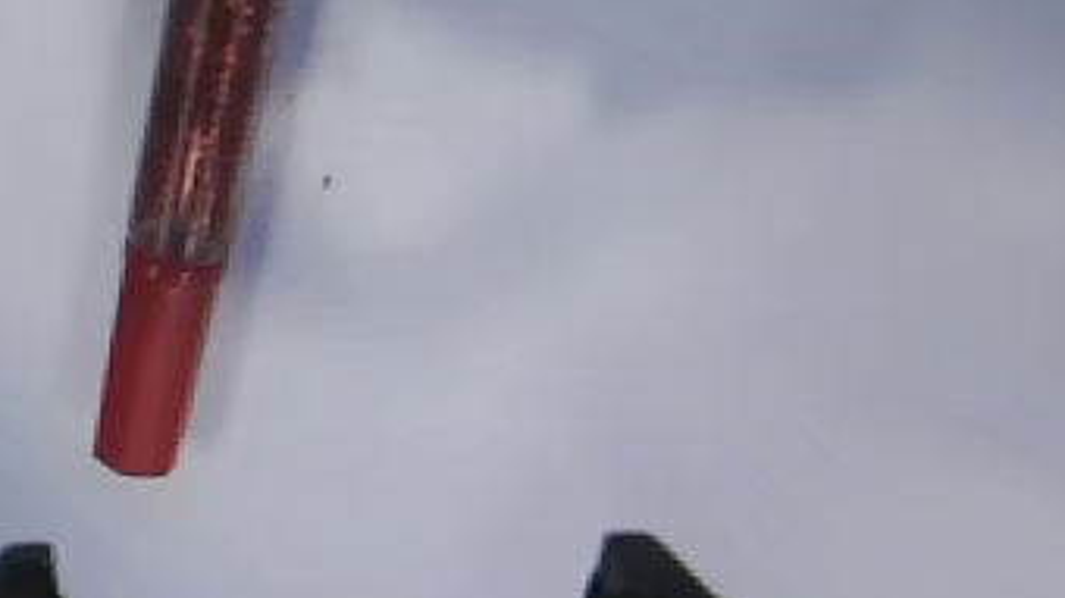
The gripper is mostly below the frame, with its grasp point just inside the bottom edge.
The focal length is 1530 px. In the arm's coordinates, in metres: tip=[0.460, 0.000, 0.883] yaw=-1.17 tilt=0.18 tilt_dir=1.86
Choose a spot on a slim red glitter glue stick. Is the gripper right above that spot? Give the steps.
Slim red glitter glue stick: pixel (220, 7)
Where the gripper would land: (427, 182)
Offset right in the picture ≈ -0.025 m
Offset up in the picture ≈ 0.025 m
Picture right, in the arm's axes = (cos(yaw), sin(yaw)) = (cos(-1.17), sin(-1.17)) = (0.390, -0.921)
Picture up, in the arm's axes = (-sin(yaw), cos(yaw)) = (0.921, 0.390)
Move = offset right * picture right + offset up * picture up = -0.025 * (0.390, -0.921) + 0.025 * (0.921, 0.390) = (0.013, 0.033) m
Target = tip + move = (0.460, 0.000) + (0.013, 0.033) = (0.473, 0.033) m
Distance to move = sqrt(0.013^2 + 0.033^2) = 0.035 m
Lined up (within 0.02 m)? 0.035 >= 0.02, so no
